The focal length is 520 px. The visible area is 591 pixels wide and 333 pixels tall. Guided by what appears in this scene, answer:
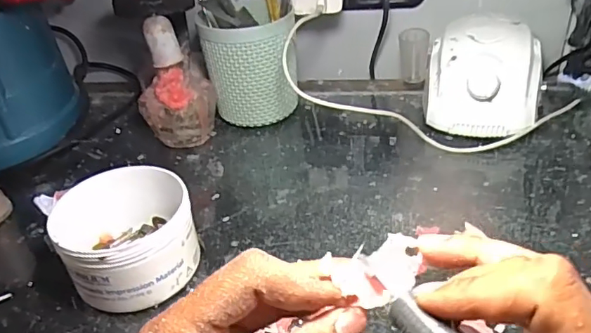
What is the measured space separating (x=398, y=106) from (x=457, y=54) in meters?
0.098

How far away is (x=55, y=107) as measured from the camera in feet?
1.736

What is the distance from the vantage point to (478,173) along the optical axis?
17.78 inches

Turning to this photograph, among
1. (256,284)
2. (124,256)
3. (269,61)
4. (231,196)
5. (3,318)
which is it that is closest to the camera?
(256,284)

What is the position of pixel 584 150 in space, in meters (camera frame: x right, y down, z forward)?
(0.261, -0.014, 0.468)

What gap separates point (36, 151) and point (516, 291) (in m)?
0.481

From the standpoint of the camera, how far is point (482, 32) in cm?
50.4

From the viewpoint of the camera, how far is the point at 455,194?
1.415ft

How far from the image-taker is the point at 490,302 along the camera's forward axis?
16.7 centimetres

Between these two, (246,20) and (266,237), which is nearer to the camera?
(266,237)

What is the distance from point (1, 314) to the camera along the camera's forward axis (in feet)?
1.199

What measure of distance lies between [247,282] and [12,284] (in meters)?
0.264

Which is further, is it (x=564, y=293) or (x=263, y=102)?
(x=263, y=102)

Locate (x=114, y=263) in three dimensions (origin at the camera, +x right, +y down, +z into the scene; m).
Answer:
(-0.113, 0.061, 0.328)

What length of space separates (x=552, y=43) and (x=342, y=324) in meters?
0.508

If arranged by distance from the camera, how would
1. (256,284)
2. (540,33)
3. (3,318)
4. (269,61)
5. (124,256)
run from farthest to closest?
(540,33), (269,61), (3,318), (124,256), (256,284)

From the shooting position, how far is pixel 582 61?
54.5 cm

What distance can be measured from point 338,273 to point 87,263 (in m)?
0.184

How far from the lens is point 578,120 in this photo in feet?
1.649

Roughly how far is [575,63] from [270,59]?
0.324 meters

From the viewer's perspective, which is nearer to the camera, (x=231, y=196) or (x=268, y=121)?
(x=231, y=196)

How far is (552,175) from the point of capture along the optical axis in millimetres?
444

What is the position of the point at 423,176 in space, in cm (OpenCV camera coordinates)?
(11.2, 0.9, 45.5)
